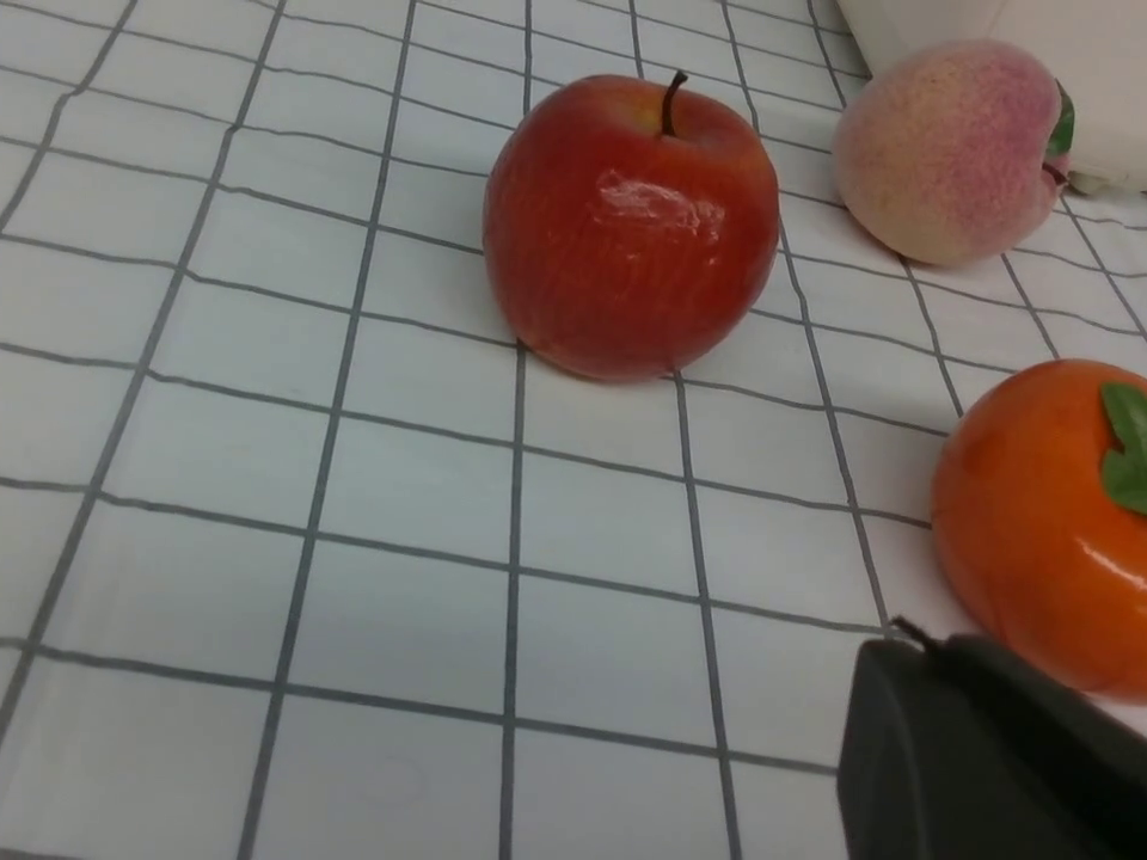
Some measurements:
Query: width check, the red apple @ (630, 228) vs 3.8 in: is it wider
Result: No
Query: Tell me how far into the scene the peach @ (948, 148) sits, measured from the camera. Roughly is fine. Reply in plain English.
Result: 14 in or so.
